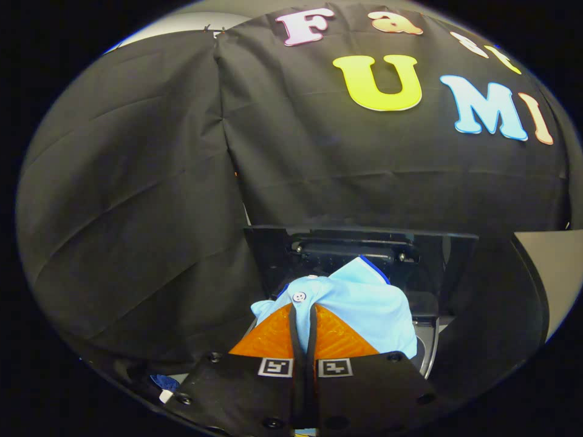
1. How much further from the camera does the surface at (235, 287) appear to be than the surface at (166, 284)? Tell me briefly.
17.2 centimetres farther.
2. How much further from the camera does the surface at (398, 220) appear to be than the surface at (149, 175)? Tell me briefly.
18.2 centimetres farther.
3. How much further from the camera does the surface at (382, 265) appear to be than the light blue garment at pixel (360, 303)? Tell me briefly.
11.0 centimetres farther.
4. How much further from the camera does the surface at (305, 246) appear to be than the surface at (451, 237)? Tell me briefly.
9.6 centimetres farther.
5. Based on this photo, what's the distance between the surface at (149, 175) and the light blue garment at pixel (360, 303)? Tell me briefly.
My estimate is 69.6 centimetres.
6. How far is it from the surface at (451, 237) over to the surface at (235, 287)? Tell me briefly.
~78.7 centimetres
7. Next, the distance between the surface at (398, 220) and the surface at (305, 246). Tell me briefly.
56.9 centimetres
